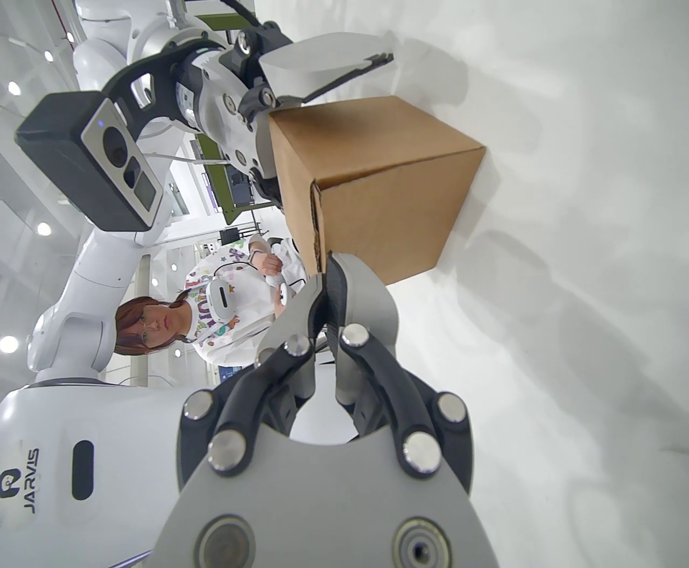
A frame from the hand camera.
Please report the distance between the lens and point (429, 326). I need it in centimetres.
20.1 cm.
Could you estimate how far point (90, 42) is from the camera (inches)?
6.8 in.
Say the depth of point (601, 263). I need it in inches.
3.2 in.
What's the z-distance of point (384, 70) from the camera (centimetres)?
15.7 cm.
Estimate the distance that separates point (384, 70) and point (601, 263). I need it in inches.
6.2 in.
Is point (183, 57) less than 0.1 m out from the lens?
No.
